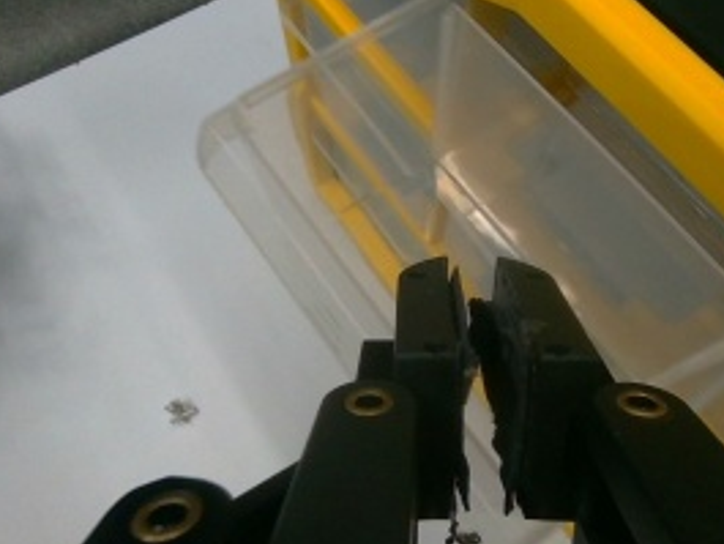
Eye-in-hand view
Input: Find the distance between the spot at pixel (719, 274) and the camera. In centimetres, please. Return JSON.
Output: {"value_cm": 12.9}
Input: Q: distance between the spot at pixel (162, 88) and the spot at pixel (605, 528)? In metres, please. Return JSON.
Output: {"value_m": 0.525}
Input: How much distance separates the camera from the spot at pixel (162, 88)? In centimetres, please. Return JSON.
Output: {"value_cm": 51.8}
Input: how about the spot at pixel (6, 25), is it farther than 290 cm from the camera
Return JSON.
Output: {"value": false}
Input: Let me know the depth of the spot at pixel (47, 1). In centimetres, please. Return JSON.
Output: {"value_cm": 142.7}
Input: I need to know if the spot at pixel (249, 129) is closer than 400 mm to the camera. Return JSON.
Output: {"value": true}
